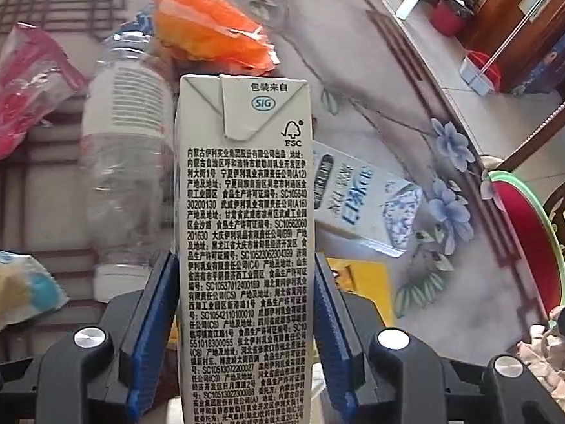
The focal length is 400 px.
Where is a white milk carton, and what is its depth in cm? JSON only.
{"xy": [243, 222], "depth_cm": 10.4}
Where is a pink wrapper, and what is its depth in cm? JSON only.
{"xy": [32, 76], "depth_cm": 24.2}
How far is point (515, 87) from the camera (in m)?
2.036
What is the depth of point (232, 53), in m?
0.286
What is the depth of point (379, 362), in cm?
7.2
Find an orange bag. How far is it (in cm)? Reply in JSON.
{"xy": [194, 21], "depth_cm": 28.0}
